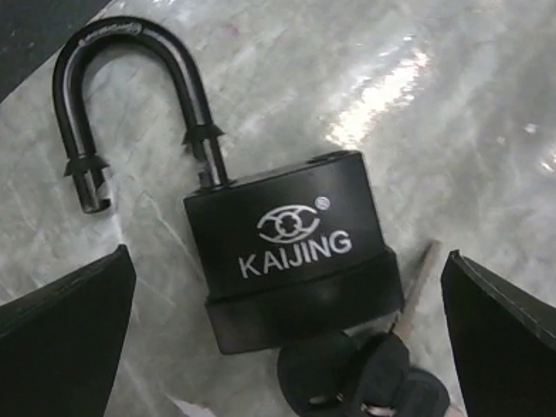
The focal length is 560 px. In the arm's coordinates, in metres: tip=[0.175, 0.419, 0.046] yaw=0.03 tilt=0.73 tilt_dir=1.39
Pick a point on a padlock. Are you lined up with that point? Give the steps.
Padlock: pixel (298, 261)
Going straight down, the gripper lands at: (281, 266)
Error right in the picture ≈ 0.004 m
Error up in the picture ≈ 0.002 m
Picture right, in the arm's axes = (cos(yaw), sin(yaw)) = (cos(0.03), sin(0.03)) = (1.000, 0.030)
Picture up, in the arm's axes = (-sin(yaw), cos(yaw)) = (-0.030, 1.000)
Move = error right · picture right + error up · picture up = 0.004 · (1.000, 0.030) + 0.002 · (-0.030, 1.000) = (0.004, 0.002) m
Goal = tip + move = (0.175, 0.419) + (0.004, 0.002) = (0.179, 0.421) m
Length of the move = √(0.004² + 0.002²) = 0.004 m
Lined up (within 0.02 m)? 0.004 < 0.02, so yes
